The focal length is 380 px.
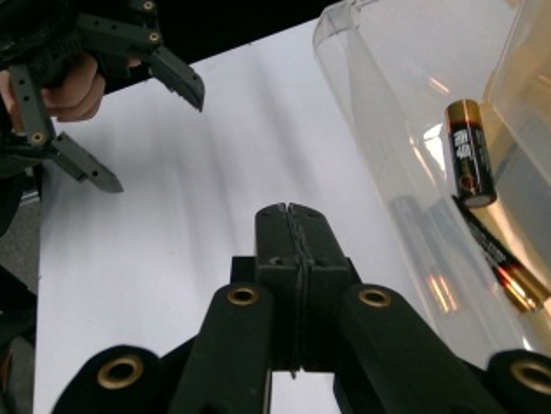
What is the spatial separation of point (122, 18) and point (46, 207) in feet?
0.742

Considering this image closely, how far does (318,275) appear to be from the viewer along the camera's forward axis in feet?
0.267

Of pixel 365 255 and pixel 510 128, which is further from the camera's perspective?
pixel 365 255

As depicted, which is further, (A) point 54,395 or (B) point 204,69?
(B) point 204,69

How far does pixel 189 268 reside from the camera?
30.8 cm

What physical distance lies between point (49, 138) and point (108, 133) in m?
0.215

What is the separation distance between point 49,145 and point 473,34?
38.5cm

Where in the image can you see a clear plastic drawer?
(367, 102)

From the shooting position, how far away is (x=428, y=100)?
349mm

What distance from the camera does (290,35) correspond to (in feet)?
1.379

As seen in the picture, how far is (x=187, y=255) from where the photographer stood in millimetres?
313

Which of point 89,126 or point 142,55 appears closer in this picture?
point 142,55

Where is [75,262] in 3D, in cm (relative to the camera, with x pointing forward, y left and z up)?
(32.7, 18.0, -5.0)

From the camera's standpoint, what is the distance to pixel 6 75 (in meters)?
0.208

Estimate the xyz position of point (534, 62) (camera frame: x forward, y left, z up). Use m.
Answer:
(0.189, -0.123, 0.069)

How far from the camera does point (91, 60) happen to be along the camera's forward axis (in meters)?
0.247

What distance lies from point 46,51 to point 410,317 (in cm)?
23.8

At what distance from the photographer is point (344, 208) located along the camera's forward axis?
12.27 inches
